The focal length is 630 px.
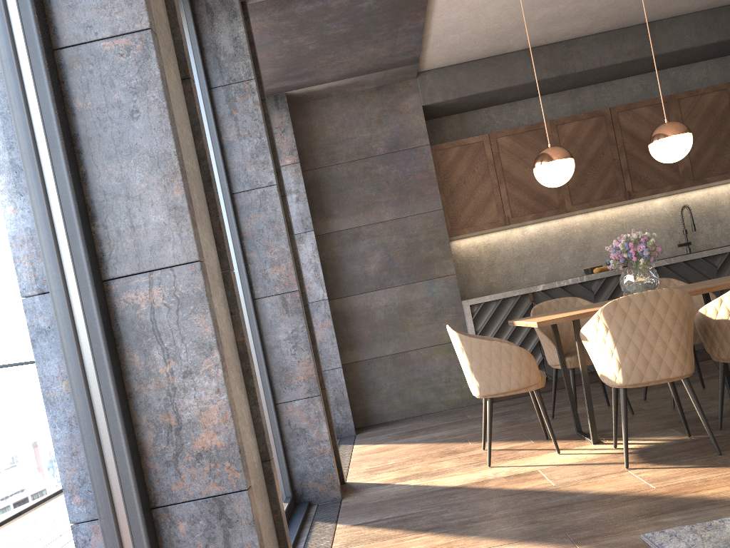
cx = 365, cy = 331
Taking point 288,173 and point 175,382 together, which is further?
point 288,173

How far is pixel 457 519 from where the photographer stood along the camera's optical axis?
2845mm

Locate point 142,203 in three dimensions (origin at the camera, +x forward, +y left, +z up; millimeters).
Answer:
(1611, 570, 327)

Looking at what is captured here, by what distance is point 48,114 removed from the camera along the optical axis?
1.55 metres

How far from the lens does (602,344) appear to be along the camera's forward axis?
3095mm

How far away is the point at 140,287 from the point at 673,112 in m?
5.69

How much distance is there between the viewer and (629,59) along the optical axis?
5.64 metres

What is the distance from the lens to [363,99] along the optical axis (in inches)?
225

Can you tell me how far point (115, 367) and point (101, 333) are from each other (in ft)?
0.30

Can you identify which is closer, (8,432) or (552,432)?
(8,432)

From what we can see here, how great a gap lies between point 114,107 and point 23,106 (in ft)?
0.70

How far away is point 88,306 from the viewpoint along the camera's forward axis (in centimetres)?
156

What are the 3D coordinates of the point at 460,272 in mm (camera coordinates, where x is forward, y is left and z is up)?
(6211, -946, 580)

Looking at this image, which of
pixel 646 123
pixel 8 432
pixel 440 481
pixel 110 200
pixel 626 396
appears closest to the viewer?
pixel 8 432

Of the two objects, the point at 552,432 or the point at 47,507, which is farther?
the point at 552,432

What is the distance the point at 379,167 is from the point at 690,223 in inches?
122

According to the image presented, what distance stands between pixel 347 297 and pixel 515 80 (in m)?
2.46

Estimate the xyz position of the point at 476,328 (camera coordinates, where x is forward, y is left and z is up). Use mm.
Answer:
(5658, -1003, 29)

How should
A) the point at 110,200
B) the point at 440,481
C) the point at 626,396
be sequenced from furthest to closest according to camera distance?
the point at 440,481 > the point at 626,396 > the point at 110,200

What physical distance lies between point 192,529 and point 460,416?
3920mm

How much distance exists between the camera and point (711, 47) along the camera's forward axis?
5.73 metres

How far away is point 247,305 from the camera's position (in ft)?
11.4

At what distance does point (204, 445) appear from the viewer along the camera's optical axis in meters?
1.62
